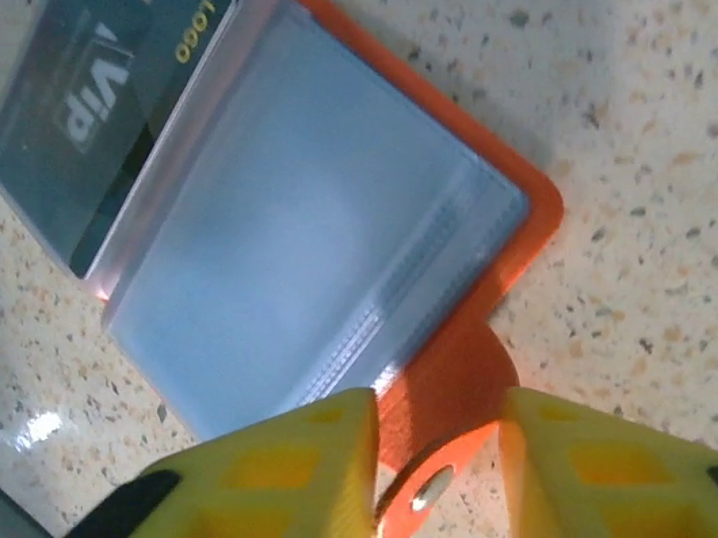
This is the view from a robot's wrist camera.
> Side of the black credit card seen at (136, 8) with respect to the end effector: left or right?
Left
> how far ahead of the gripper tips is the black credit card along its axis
66mm
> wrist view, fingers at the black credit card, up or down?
Up
